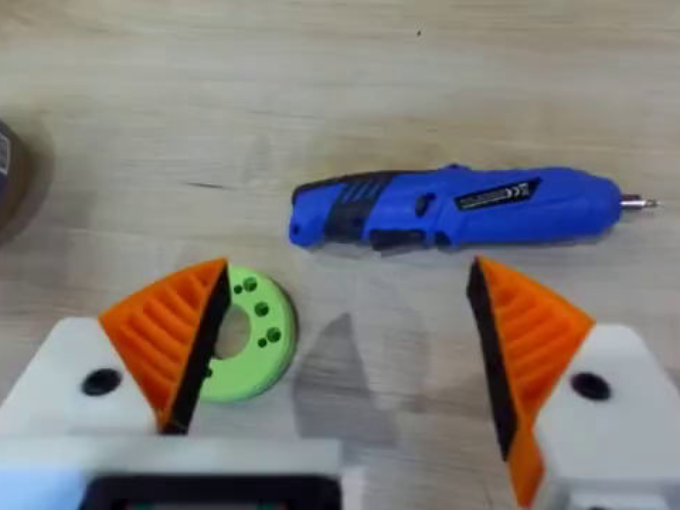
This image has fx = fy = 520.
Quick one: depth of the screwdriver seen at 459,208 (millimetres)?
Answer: Approximately 316 millimetres.
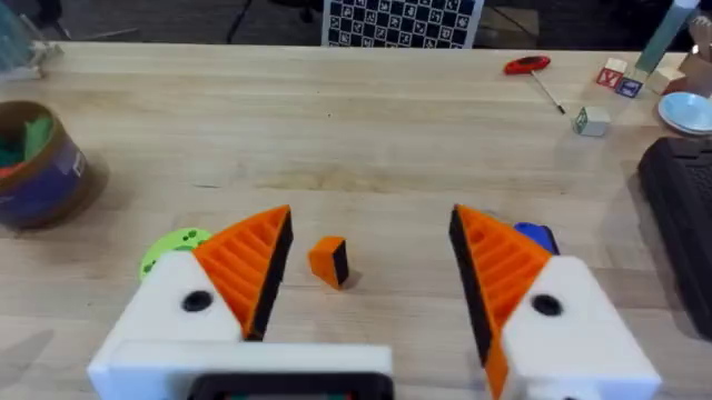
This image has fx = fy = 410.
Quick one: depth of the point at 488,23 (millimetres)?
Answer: Approximately 2095 millimetres.
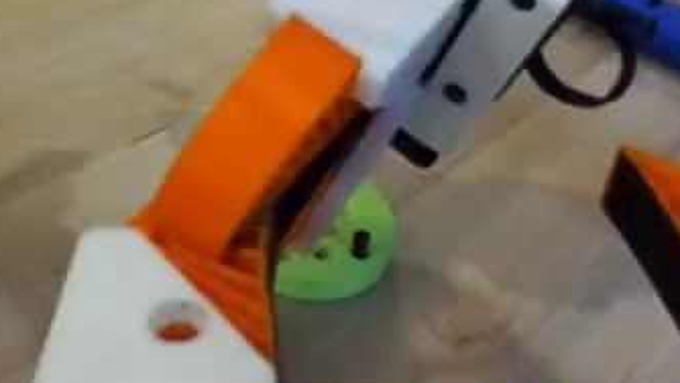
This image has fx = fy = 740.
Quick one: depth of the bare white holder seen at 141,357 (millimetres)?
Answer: Approximately 115 millimetres.
